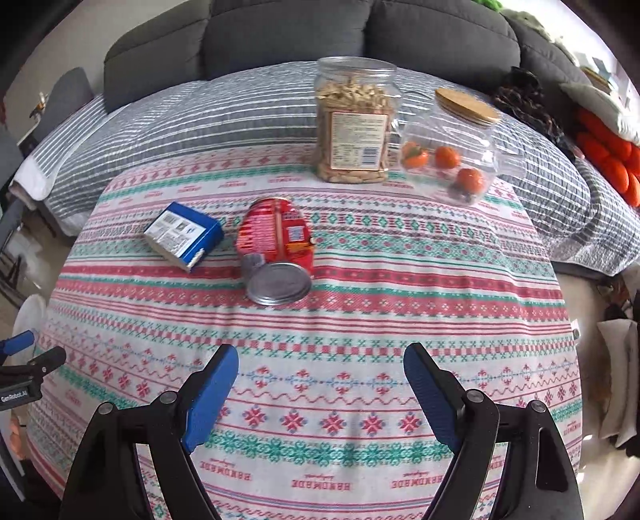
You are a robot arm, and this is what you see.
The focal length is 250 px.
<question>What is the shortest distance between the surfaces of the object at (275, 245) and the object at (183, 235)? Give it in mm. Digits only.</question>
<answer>41</answer>
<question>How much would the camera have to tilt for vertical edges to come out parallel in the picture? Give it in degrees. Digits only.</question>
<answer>54</answer>
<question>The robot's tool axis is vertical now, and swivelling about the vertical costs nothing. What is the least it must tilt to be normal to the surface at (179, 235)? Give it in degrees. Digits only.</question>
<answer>4</answer>
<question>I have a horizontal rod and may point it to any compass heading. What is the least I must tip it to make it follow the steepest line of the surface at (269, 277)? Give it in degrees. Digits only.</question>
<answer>82</answer>
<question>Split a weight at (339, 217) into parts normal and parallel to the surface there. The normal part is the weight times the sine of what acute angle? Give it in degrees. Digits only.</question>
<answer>90</answer>
